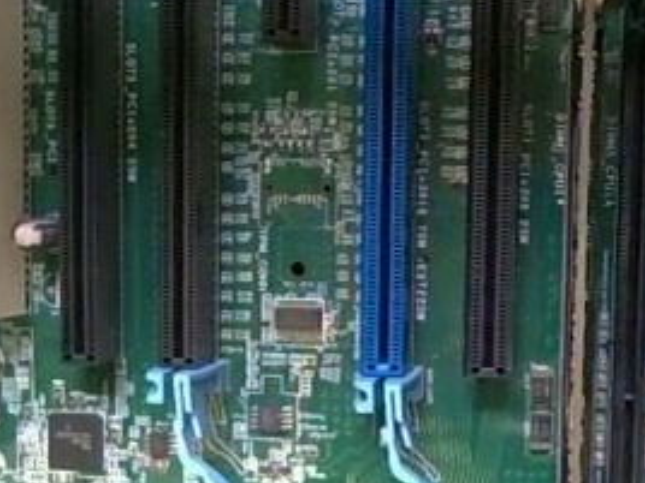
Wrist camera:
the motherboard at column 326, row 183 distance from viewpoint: 198mm
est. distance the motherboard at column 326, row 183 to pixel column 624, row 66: 64mm
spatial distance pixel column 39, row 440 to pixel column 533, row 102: 126mm
